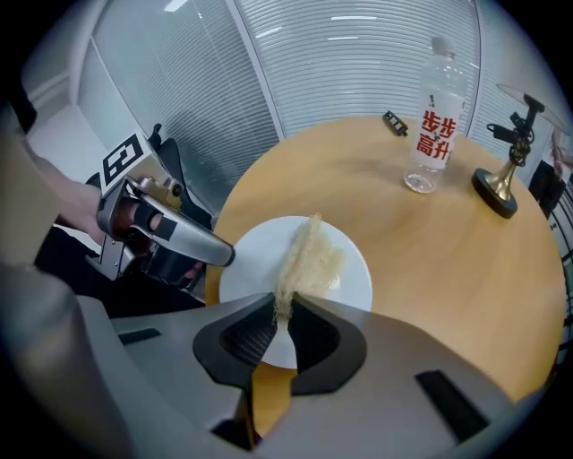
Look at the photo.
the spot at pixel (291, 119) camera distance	58 centimeters.
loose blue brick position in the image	No loose blue brick visible.
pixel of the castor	No castor visible.
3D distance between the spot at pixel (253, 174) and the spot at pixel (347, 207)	26 centimeters.
